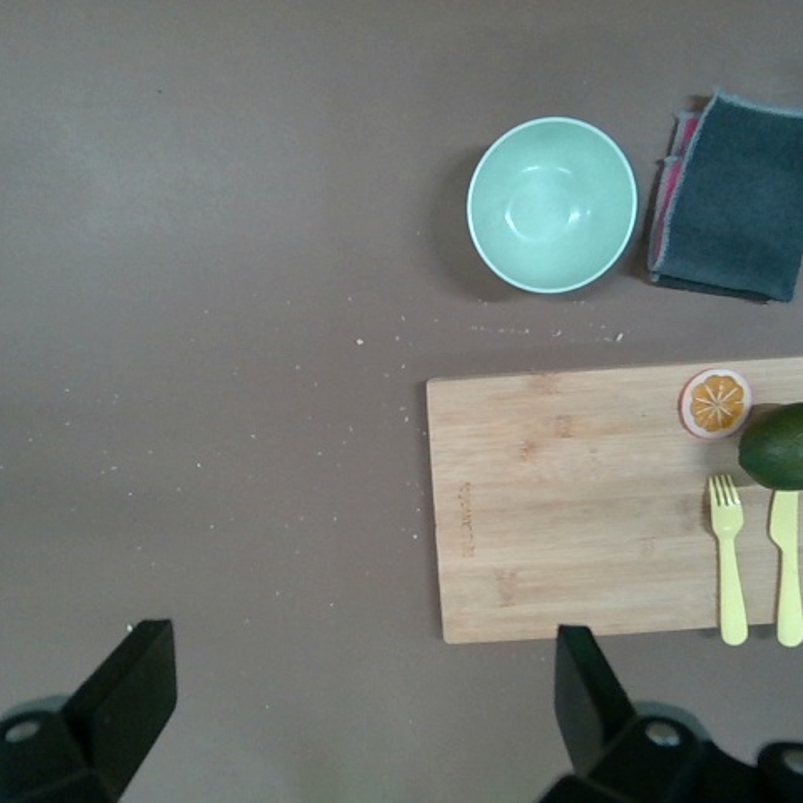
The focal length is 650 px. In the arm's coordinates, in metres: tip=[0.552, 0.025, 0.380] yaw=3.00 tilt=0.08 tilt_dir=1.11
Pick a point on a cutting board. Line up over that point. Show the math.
Cutting board: pixel (571, 472)
Where the gripper would land: (407, 389)
Gap right in the image ≈ 0.135 m
Gap up in the image ≈ -0.070 m
Image right, in the arm's axes = (cos(yaw), sin(yaw)) = (cos(3.00), sin(3.00)) = (-0.990, 0.141)
Image up, in the arm's axes = (-sin(yaw), cos(yaw)) = (-0.141, -0.990)
Move = gap right × image right + gap up × image up = 0.135 × (-0.990, 0.141) + (-0.070) × (-0.141, -0.990) = (-0.124, 0.088) m
New position = tip + move = (0.552, 0.025) + (-0.124, 0.088) = (0.428, 0.113) m
Length of the move = √((-0.124)² + 0.088²) = 0.152 m
Lined up before moving (within 0.02 m)? 0.152 ≥ 0.02, so no
